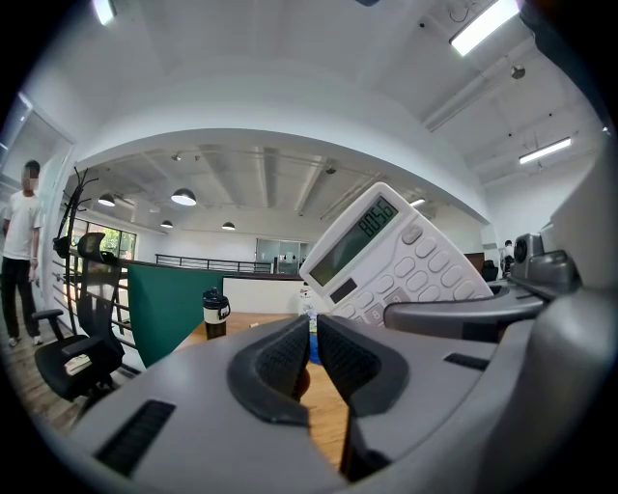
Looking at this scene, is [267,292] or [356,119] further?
[356,119]

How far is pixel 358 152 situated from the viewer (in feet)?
3.884

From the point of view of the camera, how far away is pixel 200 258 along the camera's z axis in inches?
200.94

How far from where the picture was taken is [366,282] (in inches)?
4.43

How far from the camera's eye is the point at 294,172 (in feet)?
11.618

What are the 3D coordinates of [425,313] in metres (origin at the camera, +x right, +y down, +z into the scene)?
(0.071, 0.041, 0.070)

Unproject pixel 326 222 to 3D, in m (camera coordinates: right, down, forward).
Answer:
(0.730, -0.963, 5.822)

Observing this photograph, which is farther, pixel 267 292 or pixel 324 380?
pixel 267 292

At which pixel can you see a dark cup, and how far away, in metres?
[214, 314], 0.403 metres

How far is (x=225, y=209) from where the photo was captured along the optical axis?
5.151m

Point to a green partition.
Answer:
(159, 303)

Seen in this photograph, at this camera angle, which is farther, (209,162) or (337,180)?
(337,180)

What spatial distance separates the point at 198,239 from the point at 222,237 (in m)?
1.073

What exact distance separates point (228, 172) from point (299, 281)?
3.826 metres

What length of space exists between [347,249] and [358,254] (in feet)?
0.034

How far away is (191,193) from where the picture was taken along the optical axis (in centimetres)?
228.2

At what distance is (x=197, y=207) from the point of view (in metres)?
4.952

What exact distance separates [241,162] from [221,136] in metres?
2.424

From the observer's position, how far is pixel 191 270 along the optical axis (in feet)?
2.430
